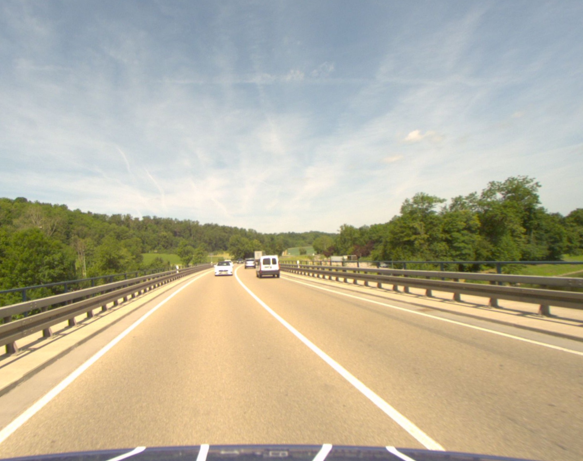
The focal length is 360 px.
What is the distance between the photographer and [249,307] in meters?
12.4

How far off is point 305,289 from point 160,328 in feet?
37.4

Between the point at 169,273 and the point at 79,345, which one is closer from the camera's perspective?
the point at 79,345

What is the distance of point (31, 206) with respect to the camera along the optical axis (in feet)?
189

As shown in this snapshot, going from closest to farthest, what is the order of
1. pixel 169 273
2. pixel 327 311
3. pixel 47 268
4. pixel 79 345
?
pixel 79 345 → pixel 327 311 → pixel 169 273 → pixel 47 268

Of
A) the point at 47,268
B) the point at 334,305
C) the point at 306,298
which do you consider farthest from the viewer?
the point at 47,268

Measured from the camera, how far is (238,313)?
10975 millimetres

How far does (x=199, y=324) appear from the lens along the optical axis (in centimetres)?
898

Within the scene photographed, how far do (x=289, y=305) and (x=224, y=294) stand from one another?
5.23 meters

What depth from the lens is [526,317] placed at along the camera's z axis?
367 inches

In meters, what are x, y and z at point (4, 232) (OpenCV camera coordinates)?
(-51.79, -0.21, 55.88)

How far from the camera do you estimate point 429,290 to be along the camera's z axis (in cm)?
1203

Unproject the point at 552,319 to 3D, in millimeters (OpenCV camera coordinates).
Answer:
(5226, 1902, 8922)

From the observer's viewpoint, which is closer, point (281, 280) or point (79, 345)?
point (79, 345)

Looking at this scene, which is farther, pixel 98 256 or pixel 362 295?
pixel 98 256

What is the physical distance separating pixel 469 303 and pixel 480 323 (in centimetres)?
267

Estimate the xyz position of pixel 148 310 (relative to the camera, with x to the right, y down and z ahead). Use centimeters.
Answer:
(-498, 272, 1161)

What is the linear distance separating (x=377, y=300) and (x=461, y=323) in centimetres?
458

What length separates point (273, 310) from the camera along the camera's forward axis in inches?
450

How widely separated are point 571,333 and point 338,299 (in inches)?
297

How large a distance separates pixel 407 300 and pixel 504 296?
3938 mm

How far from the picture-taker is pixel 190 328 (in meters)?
8.47

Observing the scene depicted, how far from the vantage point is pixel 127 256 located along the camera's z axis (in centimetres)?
6519
